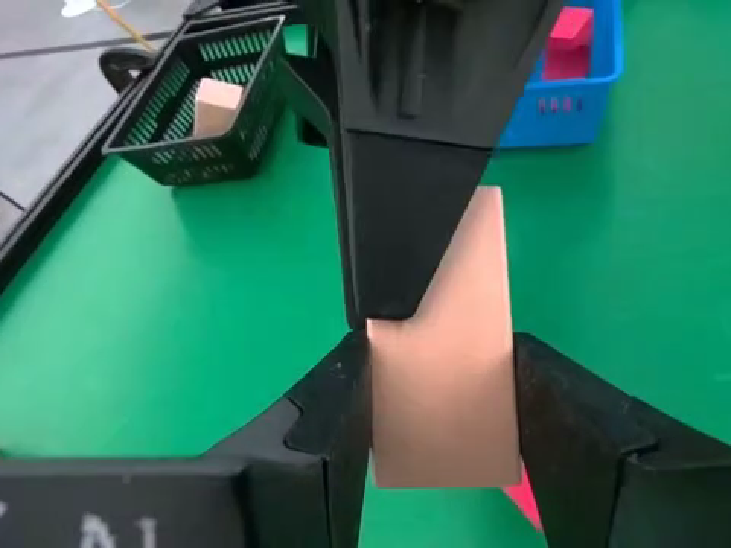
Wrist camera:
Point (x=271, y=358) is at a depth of 289 millimeters.
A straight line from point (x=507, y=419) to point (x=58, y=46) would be 3864 millimeters long.
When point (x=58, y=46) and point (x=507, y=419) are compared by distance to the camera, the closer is point (x=507, y=419).
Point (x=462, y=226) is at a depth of 106 millimeters.
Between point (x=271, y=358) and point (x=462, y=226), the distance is 207 millimeters.
